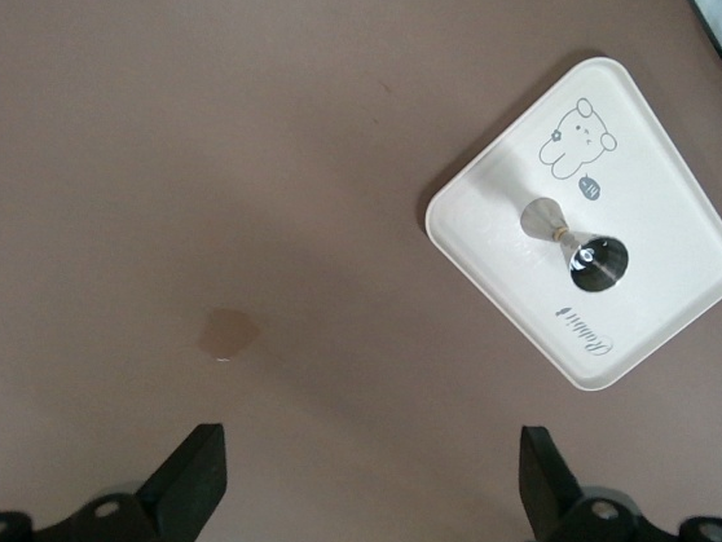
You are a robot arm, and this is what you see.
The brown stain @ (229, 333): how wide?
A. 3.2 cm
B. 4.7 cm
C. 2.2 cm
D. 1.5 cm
B
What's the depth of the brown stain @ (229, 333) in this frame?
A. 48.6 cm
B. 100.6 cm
A
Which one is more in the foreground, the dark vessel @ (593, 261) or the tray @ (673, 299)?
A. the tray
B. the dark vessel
B
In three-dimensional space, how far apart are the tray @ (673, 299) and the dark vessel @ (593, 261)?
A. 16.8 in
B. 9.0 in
B
